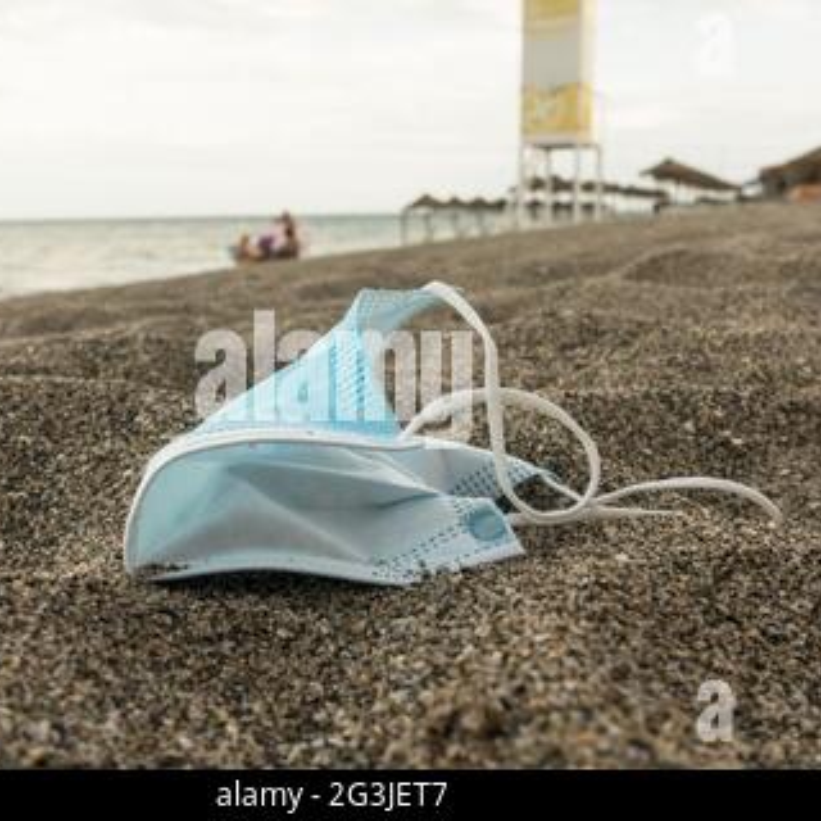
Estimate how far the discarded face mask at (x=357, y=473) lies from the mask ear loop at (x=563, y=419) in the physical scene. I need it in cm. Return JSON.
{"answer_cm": 7.0}
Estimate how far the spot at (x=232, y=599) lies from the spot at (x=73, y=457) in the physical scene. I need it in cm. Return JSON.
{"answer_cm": 17.5}
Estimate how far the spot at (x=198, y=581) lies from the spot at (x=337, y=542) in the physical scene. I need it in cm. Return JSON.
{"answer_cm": 4.4}
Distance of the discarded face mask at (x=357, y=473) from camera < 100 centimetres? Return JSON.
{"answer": true}
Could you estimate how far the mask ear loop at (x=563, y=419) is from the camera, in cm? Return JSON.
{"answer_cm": 51.1}
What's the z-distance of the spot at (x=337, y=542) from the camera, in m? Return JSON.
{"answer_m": 0.489}
